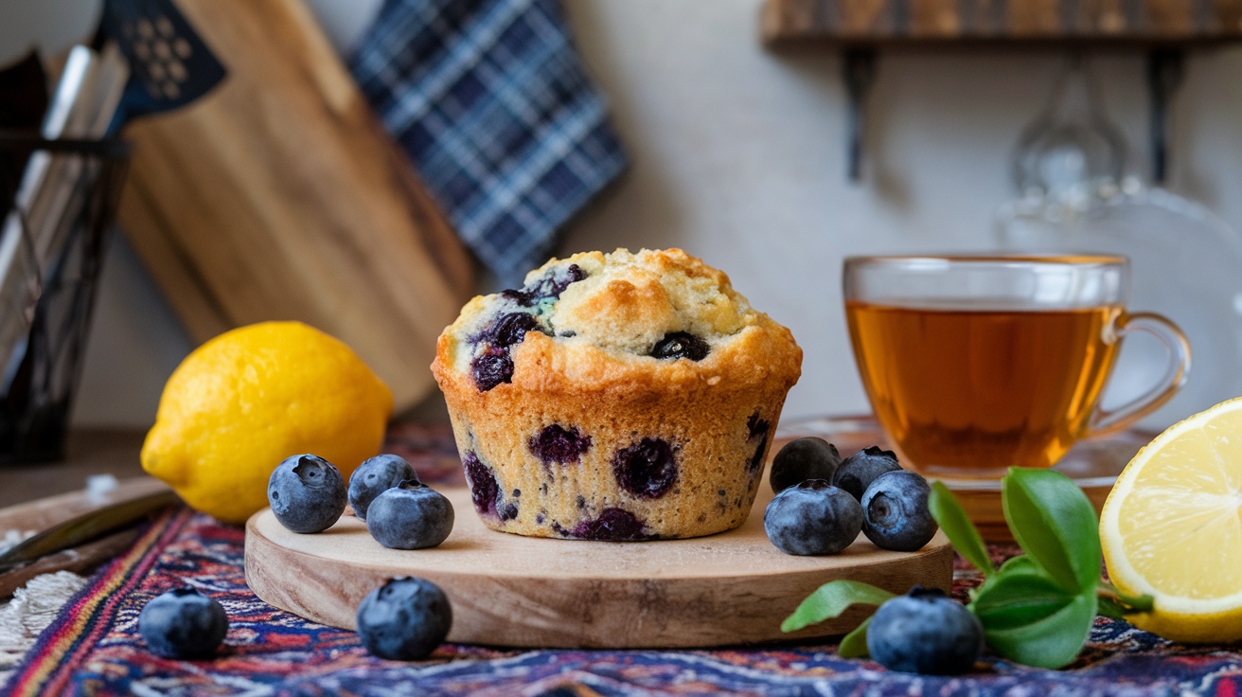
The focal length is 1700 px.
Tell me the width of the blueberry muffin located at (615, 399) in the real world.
~0.081 meters
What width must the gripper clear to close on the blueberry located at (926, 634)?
~0.022 meters
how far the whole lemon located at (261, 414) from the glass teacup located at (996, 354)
~0.195 meters
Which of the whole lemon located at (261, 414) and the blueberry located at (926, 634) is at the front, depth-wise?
the blueberry
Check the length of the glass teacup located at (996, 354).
~0.090 meters
